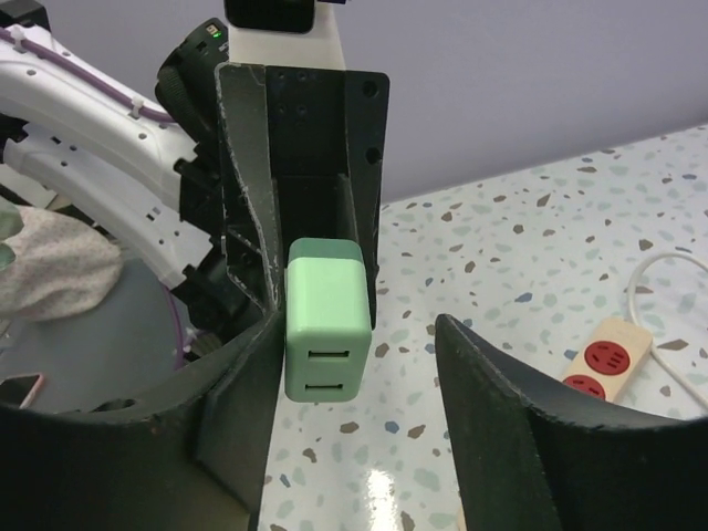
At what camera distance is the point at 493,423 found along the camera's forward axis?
83mm

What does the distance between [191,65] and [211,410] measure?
0.246 m

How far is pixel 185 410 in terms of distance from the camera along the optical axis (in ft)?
0.229

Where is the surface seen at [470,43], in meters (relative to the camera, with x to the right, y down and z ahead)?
(0.150, -0.318, 0.600)

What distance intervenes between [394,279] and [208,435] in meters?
0.513

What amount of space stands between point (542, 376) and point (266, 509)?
0.403m

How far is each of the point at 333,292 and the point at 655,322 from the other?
43.0cm

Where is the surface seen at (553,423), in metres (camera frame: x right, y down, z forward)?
(0.025, 0.020, 0.057)

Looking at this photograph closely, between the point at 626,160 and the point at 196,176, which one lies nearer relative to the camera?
the point at 196,176

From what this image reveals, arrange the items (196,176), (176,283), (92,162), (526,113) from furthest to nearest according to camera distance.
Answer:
(526,113)
(176,283)
(92,162)
(196,176)

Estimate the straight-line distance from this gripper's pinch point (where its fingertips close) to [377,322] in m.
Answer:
0.393

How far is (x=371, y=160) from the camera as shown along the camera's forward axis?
0.664 ft

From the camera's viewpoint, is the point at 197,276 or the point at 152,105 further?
the point at 197,276

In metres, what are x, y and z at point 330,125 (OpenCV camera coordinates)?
(-0.016, -0.072, 0.214)

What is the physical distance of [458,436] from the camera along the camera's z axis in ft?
0.368

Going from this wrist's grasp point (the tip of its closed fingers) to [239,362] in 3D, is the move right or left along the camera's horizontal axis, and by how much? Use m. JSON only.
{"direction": "left", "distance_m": 0.027}

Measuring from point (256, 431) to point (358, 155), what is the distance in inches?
5.09

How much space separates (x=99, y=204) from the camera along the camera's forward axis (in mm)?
409

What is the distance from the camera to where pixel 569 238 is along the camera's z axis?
547 millimetres

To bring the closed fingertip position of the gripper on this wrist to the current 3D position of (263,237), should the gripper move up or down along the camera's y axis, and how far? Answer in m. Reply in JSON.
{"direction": "up", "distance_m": 0.031}

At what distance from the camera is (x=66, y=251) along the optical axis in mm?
680

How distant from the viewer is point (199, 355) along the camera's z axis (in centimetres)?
57.9

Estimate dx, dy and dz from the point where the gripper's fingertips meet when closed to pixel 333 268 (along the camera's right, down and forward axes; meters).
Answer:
(-0.008, -0.019, -0.008)

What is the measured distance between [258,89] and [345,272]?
104 millimetres

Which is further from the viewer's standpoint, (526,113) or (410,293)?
(526,113)

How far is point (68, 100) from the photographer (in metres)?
0.326

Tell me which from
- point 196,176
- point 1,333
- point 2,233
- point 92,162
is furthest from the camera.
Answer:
point 1,333
